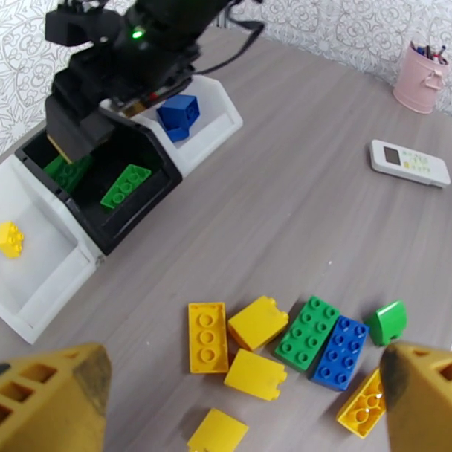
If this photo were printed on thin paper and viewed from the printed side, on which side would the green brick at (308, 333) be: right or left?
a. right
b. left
a
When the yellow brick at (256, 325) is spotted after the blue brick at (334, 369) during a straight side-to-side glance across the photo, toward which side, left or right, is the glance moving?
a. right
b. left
b
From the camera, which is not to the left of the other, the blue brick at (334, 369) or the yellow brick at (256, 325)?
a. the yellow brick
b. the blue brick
b
